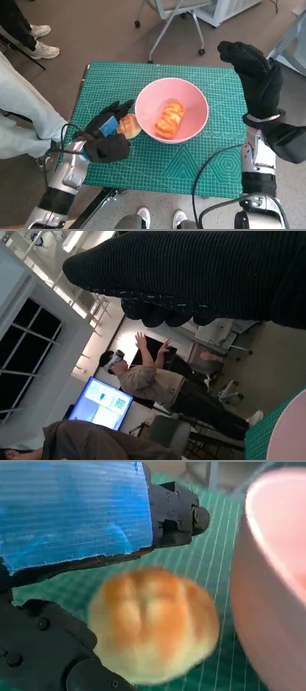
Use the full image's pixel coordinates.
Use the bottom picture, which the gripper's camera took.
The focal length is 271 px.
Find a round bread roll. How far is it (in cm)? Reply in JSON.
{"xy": [153, 624], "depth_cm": 13.5}
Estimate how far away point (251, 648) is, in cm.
13.1
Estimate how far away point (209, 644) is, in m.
0.150
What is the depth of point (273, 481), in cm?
16.9
